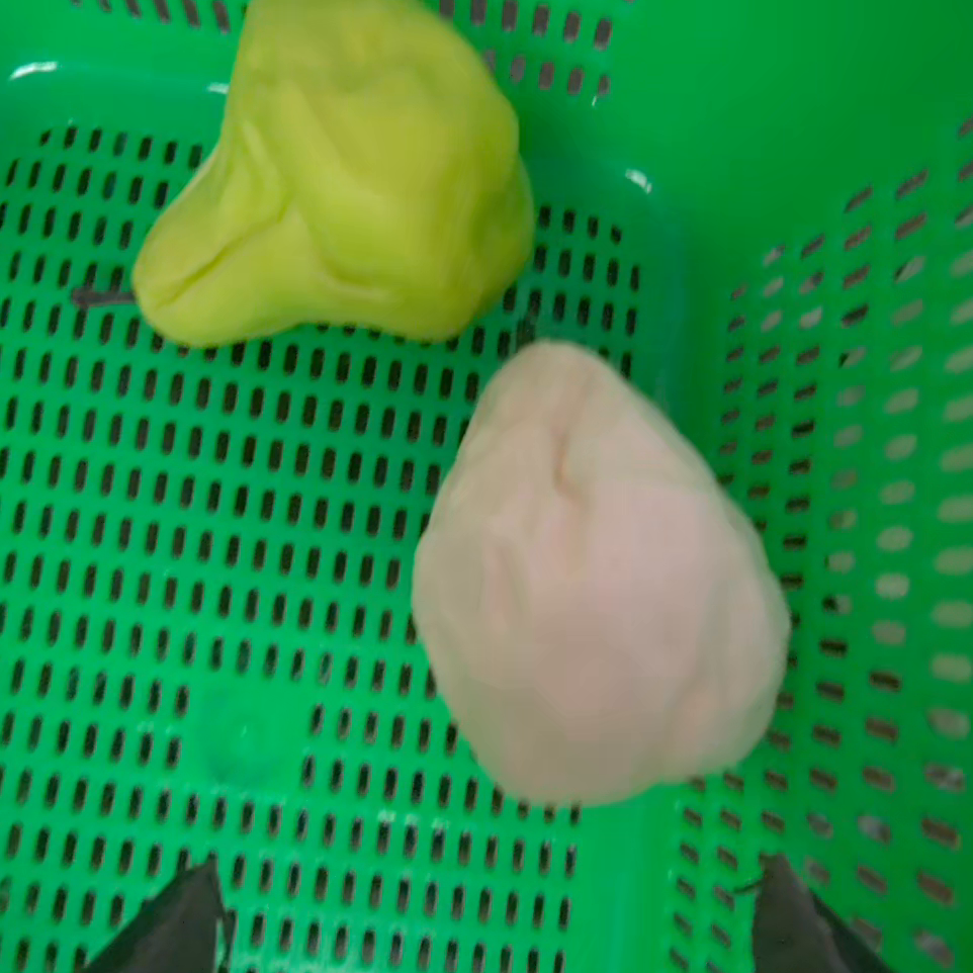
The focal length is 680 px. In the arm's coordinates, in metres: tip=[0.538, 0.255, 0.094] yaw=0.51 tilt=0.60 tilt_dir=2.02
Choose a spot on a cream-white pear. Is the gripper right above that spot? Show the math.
Cream-white pear: at (591, 573)
Where the gripper would land: (469, 772)
Error right in the image ~ 0.019 m
Error up in the image ~ 0.043 m
Image right, in the arm's axes = (cos(yaw), sin(yaw)) = (cos(0.51), sin(0.51)) = (0.873, 0.488)
Image up, in the arm's axes = (-sin(yaw), cos(yaw)) = (-0.488, 0.873)
Move = error right * image right + error up * image up = 0.019 * (0.873, 0.488) + 0.043 * (-0.488, 0.873) = (-0.004, 0.047) m
New position = tip + move = (0.538, 0.255) + (-0.004, 0.047) = (0.534, 0.302) m
Distance to move = sqrt((-0.004)**2 + 0.047**2) = 0.047 m
Lined up (within 0.02 m)? 0.047 >= 0.02, so no
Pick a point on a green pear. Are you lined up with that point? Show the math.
Green pear: at (351, 164)
Where the gripper would land: (469, 772)
Error right in the image ~ -0.025 m
Error up in the image ~ 0.114 m
Image right, in the arm's axes = (cos(yaw), sin(yaw)) = (cos(0.51), sin(0.51)) = (0.873, 0.488)
Image up, in the arm's axes = (-sin(yaw), cos(yaw)) = (-0.488, 0.873)
Move = error right * image right + error up * image up = -0.025 * (0.873, 0.488) + 0.114 * (-0.488, 0.873) = (-0.077, 0.087) m
New position = tip + move = (0.538, 0.255) + (-0.077, 0.087) = (0.461, 0.342) m
Distance to move = sqrt((-0.077)**2 + 0.087**2) = 0.116 m
Lined up (within 0.02 m)? 0.116 >= 0.02, so no
